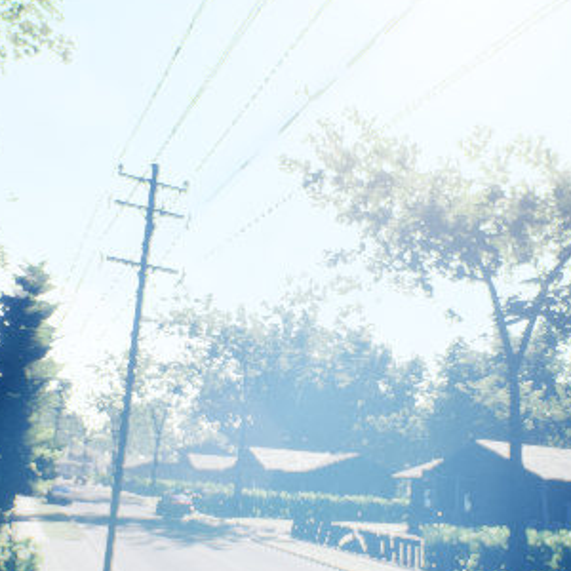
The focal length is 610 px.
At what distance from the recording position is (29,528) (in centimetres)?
3017

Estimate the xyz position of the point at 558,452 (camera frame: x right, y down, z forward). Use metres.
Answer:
(18.18, 11.31, 39.92)

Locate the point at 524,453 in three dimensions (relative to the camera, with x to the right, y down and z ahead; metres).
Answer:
(14.88, 10.71, 37.32)

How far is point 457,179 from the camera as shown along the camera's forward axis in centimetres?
2748

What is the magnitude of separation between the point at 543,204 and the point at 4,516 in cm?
3505

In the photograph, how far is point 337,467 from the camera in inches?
2512

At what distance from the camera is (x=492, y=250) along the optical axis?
94.7ft

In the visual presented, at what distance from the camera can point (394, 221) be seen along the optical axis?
104 feet

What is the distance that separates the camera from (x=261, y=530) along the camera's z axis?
3942cm

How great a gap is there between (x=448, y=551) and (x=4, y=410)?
1081 inches

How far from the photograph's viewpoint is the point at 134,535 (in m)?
30.9

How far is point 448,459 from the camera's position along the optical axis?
40.5 metres

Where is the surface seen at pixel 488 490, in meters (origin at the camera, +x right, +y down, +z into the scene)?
(14.98, 15.36, 43.98)

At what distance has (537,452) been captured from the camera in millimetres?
38607

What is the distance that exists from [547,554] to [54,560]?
20.3 meters
